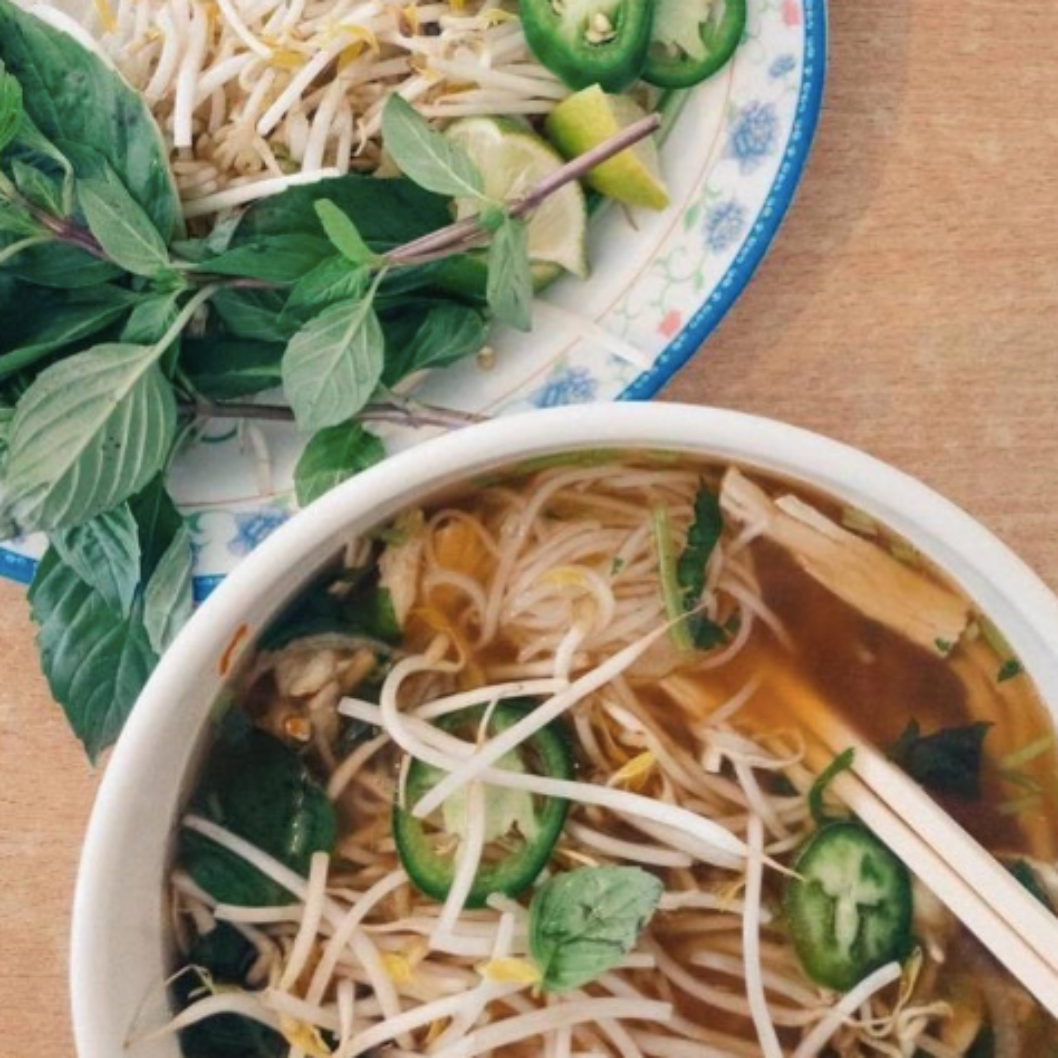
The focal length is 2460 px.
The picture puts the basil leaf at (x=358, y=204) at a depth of 54 centimetres.
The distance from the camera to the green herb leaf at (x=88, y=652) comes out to 55 centimetres.
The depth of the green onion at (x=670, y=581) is 50 centimetres.
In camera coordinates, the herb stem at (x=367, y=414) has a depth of 54 centimetres.
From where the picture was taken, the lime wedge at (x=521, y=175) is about 55 centimetres away.
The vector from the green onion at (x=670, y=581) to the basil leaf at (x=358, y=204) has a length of 11 centimetres.
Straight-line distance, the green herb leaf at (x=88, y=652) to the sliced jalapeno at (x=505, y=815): 11 centimetres.
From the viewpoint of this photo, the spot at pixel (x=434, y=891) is 50 centimetres away.
